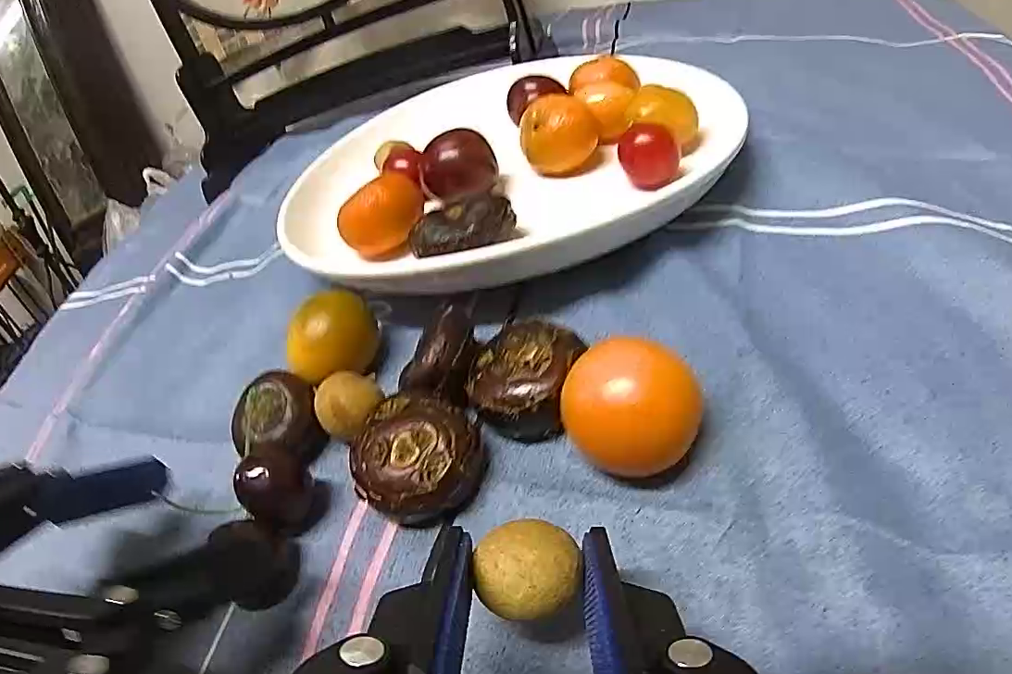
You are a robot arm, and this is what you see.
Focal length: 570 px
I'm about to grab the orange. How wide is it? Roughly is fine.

~0.04 m

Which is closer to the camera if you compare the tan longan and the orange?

The tan longan

